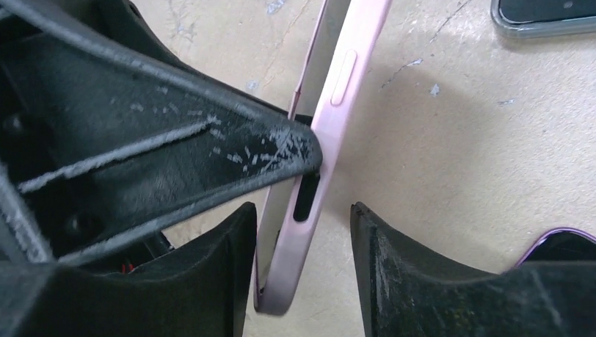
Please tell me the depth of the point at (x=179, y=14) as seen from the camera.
35.4 cm
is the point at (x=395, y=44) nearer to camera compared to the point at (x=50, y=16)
no
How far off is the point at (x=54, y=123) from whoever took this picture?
9.0 cm
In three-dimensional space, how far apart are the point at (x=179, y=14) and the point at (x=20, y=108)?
31.2 cm
